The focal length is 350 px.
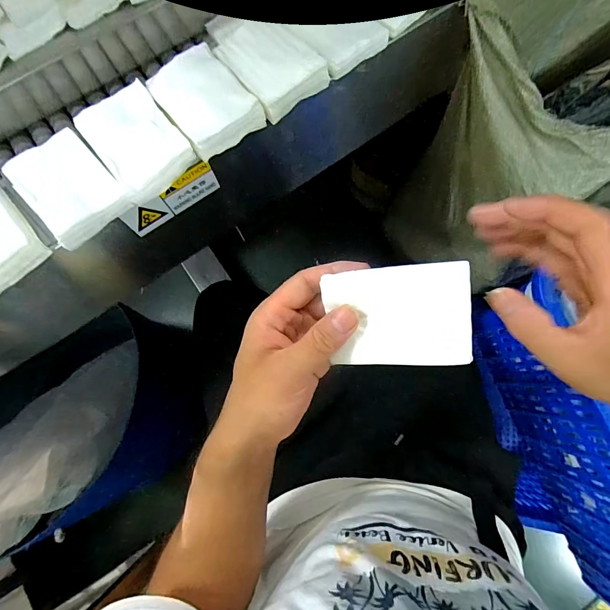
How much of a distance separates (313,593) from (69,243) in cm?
35.3

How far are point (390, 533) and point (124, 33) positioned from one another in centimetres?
66.8

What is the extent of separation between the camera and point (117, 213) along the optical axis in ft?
1.077

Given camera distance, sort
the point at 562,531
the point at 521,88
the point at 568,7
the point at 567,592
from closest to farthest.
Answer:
the point at 521,88 → the point at 568,7 → the point at 562,531 → the point at 567,592

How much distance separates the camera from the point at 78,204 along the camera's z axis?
0.307 metres

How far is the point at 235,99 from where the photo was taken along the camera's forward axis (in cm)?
33.2

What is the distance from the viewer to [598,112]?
2.509ft

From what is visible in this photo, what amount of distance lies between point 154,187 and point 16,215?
0.406 feet

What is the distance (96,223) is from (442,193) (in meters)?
0.536

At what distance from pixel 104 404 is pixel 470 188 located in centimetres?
82.1

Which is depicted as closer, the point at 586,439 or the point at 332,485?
the point at 332,485

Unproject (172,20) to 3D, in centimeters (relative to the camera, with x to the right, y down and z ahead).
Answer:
(-17.6, -37.7, 46.9)

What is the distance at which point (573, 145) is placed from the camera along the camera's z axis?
48.3 cm

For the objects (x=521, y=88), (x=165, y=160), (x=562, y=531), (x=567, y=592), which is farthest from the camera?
(x=567, y=592)

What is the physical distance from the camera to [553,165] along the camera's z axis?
0.501 metres

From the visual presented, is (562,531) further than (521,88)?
Yes

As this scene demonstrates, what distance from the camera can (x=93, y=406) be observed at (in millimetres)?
725

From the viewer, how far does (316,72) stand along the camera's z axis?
0.336 meters

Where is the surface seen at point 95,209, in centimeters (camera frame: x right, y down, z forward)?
(-18.4, -8.4, 31.1)

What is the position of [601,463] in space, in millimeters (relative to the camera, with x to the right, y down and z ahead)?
(470, 251, 561)

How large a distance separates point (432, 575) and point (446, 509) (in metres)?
0.156

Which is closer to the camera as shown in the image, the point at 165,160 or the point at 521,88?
the point at 165,160

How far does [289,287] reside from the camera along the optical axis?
0.269 metres
